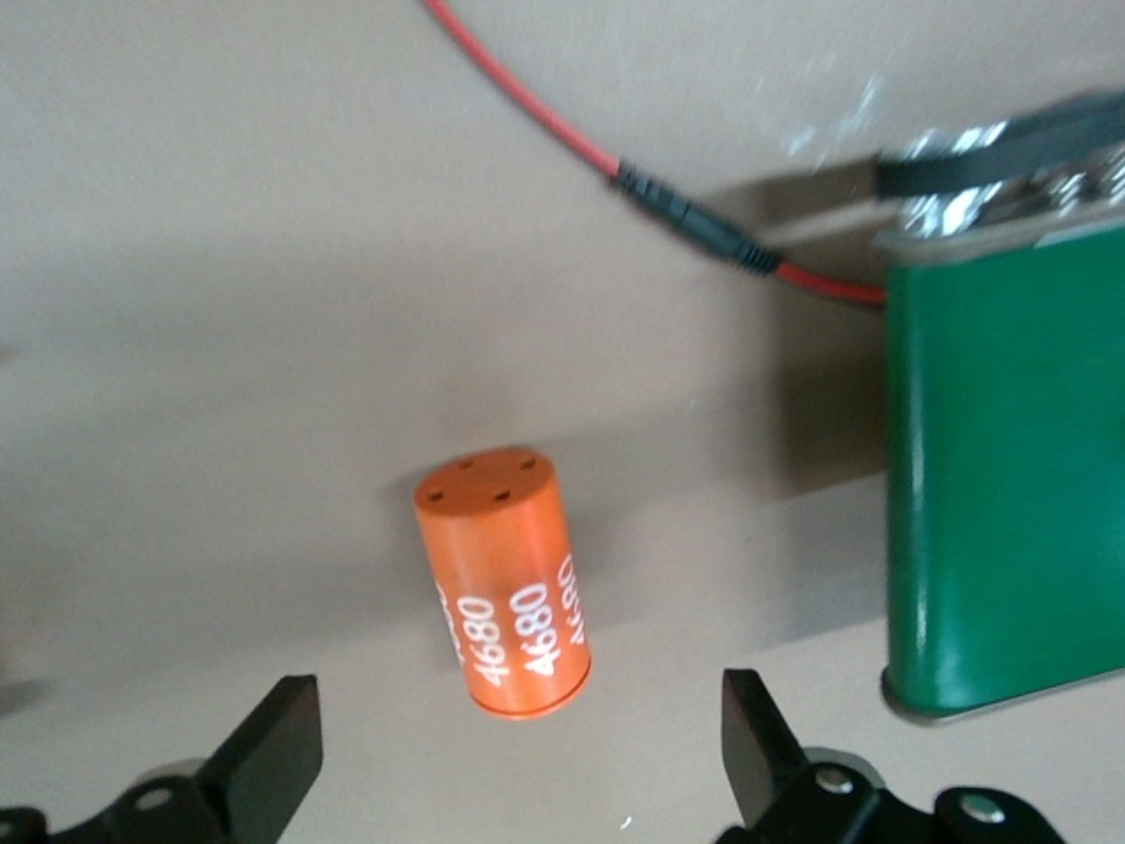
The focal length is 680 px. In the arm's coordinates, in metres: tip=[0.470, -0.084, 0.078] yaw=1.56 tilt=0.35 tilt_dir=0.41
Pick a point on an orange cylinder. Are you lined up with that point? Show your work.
Orange cylinder: pixel (489, 509)
Spot straight below the gripper: (511, 578)
Offset right in the picture ≈ -0.004 m
Offset up in the picture ≈ 0.022 m
Picture right, in the arm's axes = (cos(yaw), sin(yaw)) = (cos(1.56), sin(1.56)) = (0.011, 1.000)
Picture up, in the arm's axes = (-sin(yaw), cos(yaw)) = (-1.000, 0.011)
Move = offset right * picture right + offset up * picture up = -0.004 * (0.011, 1.000) + 0.022 * (-1.000, 0.011) = (-0.022, -0.004) m
New position = tip + move = (0.470, -0.084) + (-0.022, -0.004) = (0.448, -0.088) m
Distance to move = sqrt((-0.022)^2 + (-0.004)^2) = 0.022 m
Lined up (within 0.02 m)? 0.022 >= 0.02, so no
